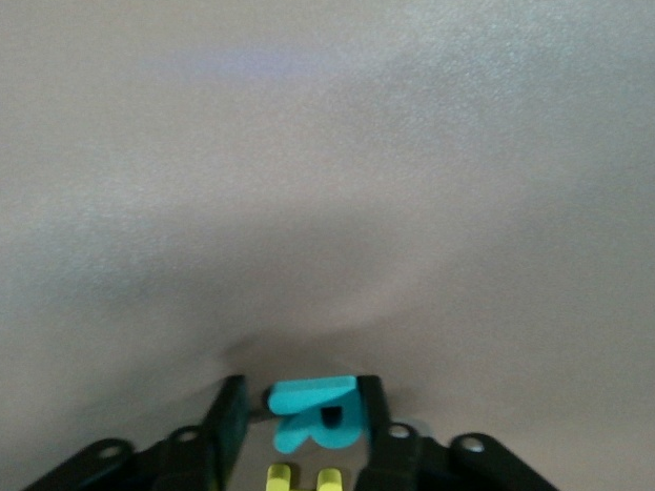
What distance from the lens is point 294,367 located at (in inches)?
6.05

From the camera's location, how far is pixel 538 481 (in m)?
0.092

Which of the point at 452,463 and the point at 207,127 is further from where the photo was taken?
the point at 207,127

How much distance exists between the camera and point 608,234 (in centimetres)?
14.3

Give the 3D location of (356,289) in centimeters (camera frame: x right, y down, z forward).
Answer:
(1.1, 1.6, 14.8)

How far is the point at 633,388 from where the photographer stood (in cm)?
15.4

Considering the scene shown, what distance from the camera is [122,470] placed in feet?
0.337

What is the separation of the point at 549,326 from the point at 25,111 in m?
0.200

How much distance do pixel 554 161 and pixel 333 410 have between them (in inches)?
4.70

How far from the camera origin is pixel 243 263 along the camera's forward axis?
146 millimetres

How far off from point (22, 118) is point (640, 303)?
0.229m

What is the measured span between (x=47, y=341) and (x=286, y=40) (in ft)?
0.459

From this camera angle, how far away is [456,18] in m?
0.131

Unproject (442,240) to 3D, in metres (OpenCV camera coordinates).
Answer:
(0.041, -0.002, 0.144)

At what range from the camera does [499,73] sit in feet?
0.438

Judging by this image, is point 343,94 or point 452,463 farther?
point 343,94

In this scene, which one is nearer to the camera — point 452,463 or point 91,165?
point 452,463
